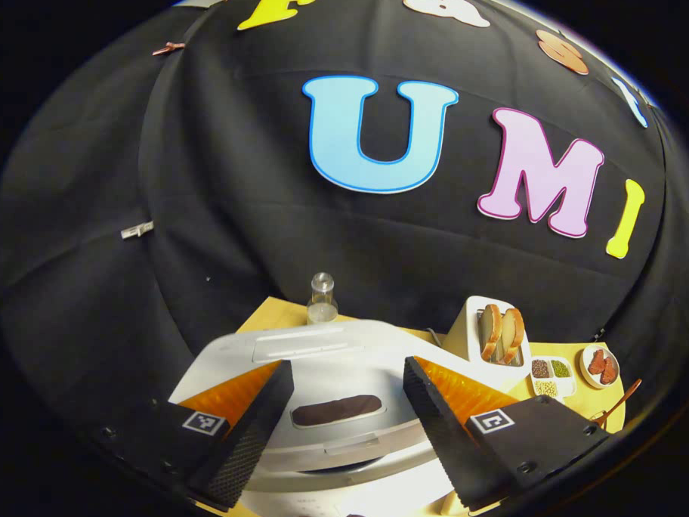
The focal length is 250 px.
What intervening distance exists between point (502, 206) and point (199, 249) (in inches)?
32.79

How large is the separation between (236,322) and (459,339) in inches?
29.49

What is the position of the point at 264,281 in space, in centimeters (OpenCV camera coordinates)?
(-23.8, 7.7, 68.5)

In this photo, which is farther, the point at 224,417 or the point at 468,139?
the point at 468,139

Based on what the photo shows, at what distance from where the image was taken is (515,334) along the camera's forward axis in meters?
0.28

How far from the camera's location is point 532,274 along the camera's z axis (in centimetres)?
50.9

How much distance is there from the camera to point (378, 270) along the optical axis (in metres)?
0.59

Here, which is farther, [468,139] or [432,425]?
[468,139]

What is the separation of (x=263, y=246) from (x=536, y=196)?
0.71 m

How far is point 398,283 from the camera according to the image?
602mm

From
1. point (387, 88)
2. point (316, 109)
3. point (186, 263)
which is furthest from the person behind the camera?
point (186, 263)

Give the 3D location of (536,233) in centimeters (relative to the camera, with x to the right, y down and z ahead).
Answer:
(47.9, -7.1, 46.0)

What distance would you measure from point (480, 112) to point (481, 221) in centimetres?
28.5

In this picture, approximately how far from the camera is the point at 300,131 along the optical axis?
0.47 meters

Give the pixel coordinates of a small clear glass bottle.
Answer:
(322, 298)

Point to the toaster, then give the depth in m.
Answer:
(461,338), 0.366 m

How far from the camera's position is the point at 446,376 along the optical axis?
114 millimetres

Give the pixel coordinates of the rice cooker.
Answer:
(341, 377)

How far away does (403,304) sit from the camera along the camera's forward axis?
2.057 feet

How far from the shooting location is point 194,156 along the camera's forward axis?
1.697ft
